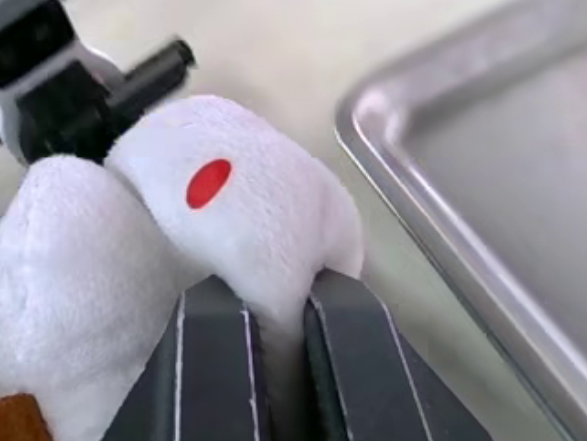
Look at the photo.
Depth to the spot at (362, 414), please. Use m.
0.066 meters
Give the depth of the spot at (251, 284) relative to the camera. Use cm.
8.7 centimeters
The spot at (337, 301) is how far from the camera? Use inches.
3.3 inches
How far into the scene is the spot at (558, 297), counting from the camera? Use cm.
28.8 centimeters
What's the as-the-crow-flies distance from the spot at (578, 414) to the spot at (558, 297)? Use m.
0.050 meters
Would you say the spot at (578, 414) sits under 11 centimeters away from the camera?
No
